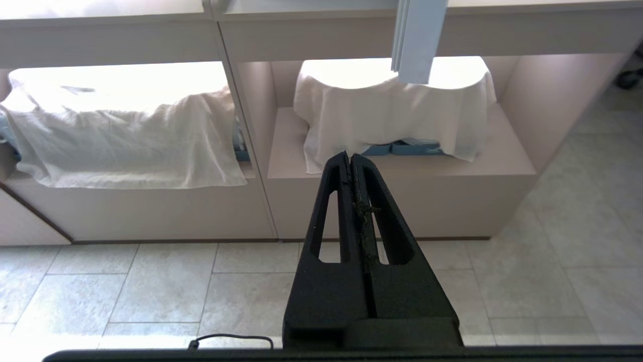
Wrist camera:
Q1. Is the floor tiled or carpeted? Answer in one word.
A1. Tiled

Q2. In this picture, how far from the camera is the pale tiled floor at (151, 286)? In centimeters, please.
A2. 122.0

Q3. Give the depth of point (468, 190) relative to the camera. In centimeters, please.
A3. 104.1

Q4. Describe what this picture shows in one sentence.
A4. A black gripper points towards pale shelving compartments where light cloths are draped over the contents, above a light tiled floor.

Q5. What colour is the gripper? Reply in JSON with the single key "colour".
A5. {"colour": "black"}

